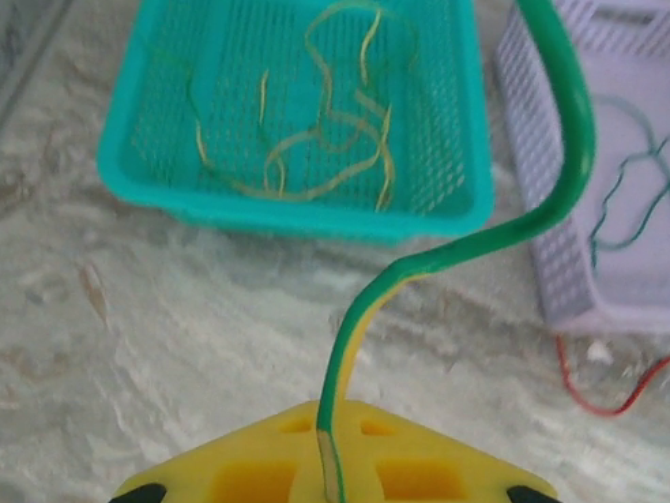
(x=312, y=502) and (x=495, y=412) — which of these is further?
(x=495, y=412)

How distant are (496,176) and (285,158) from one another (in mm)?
199

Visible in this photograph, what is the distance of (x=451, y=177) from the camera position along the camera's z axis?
0.400m

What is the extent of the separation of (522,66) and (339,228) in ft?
0.906

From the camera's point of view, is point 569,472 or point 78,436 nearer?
point 78,436

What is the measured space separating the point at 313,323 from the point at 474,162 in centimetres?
17.1

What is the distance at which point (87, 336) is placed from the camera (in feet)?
1.278

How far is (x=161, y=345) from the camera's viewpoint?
1.296 feet

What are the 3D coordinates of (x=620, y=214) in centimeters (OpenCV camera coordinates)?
(27.0, -3.5, 50.4)

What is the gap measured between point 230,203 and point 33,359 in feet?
0.619

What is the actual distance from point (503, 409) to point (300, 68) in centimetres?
35.6

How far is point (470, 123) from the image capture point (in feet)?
1.277

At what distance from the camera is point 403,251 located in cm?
45.8

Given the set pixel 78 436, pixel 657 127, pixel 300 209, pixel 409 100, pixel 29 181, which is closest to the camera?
pixel 300 209

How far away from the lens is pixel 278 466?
72 mm

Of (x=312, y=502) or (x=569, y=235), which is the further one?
(x=569, y=235)

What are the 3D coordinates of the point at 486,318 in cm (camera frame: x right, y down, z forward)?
(12.5, 5.5, 44.4)

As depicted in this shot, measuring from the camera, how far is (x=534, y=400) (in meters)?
0.422

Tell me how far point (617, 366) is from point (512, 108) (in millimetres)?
251

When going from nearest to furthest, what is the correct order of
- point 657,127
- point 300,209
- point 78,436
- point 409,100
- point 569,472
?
point 300,209 < point 78,436 < point 569,472 < point 409,100 < point 657,127

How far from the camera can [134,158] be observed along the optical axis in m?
0.359

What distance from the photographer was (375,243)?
45.5 centimetres

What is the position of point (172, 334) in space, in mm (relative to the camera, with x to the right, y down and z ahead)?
(-121, 62, 400)
